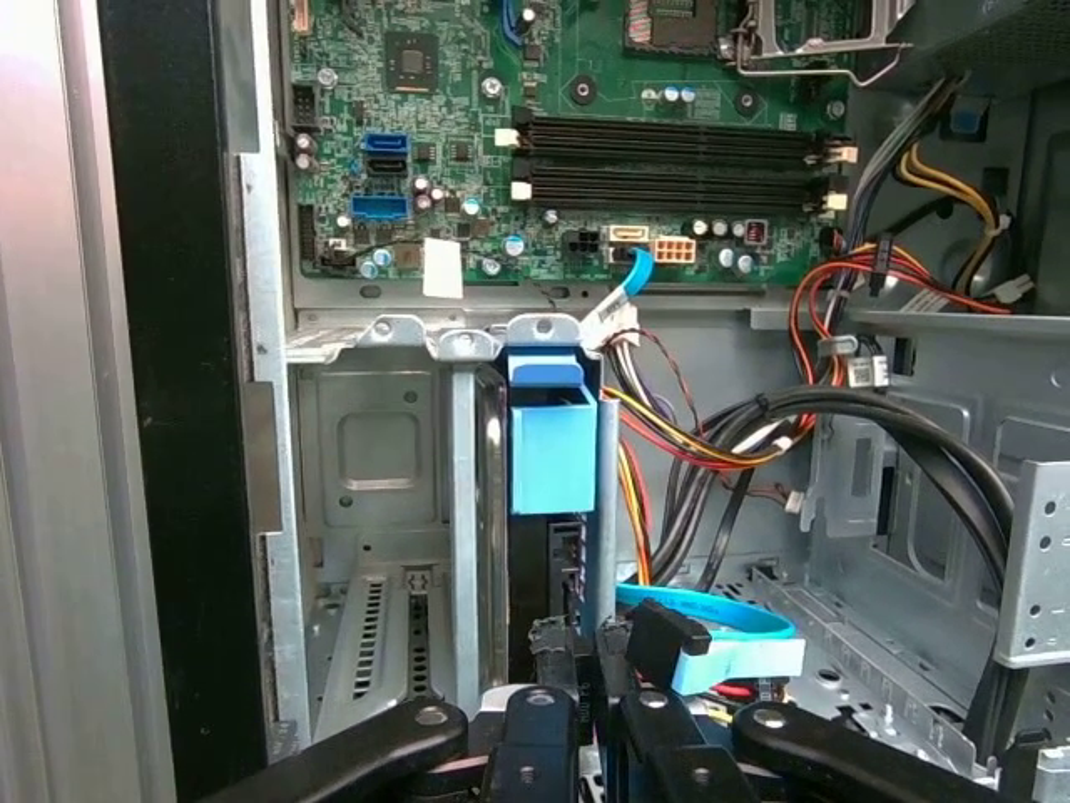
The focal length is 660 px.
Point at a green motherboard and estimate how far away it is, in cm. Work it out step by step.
Pixel: (413, 91)
Opposite edges: (293, 143), (811, 143)
Apparent span = 811 - 293 = 518 px
True span ~ 22.4 cm
Distance = focal length * true span / apparent span = 660 * 22.4 / 518 = 28.5 cm
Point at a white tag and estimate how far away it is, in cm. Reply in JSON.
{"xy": [443, 280], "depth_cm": 23.2}
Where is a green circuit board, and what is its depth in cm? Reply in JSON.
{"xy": [355, 46], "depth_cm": 26.3}
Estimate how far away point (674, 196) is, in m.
0.289
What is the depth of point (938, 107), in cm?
29.3
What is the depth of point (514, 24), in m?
0.271
